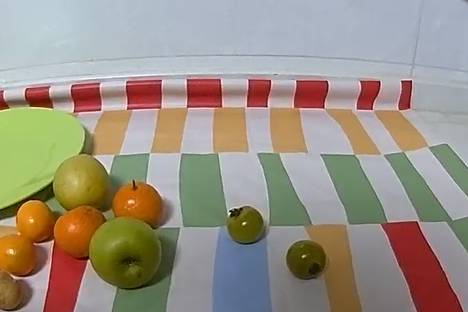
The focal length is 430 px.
Input: What's the green apple at pixel 123,246's width? No need to be exact.
Output: I'd estimate 5 centimeters.
